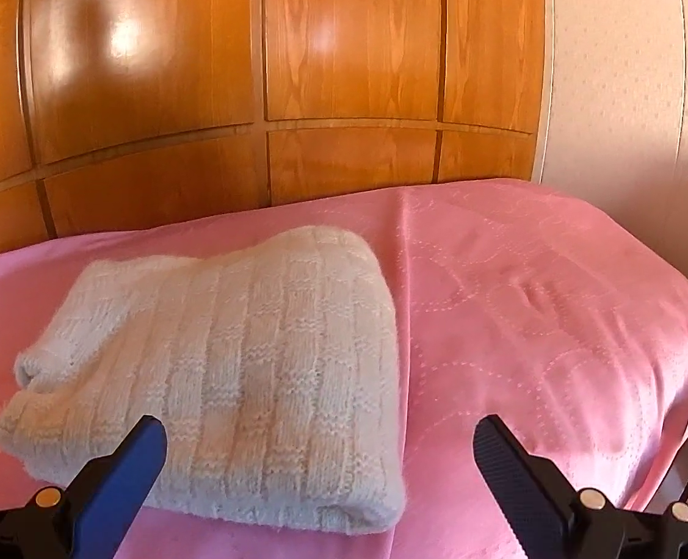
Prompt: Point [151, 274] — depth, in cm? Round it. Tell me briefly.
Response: The distance between the lens and point [151, 274] is 27 centimetres.

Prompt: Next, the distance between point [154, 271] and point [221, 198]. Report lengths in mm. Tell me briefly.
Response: Between point [154, 271] and point [221, 198], the distance is 356 millimetres.

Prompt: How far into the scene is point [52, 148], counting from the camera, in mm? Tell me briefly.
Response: From the viewpoint of this photo, point [52, 148] is 429 millimetres away.

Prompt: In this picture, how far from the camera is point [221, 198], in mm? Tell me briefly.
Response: Point [221, 198] lies at roughly 598 millimetres from the camera.

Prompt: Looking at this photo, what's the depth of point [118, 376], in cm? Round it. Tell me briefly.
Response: In this image, the depth of point [118, 376] is roughly 18 centimetres.

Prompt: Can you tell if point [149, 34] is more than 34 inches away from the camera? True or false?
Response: false

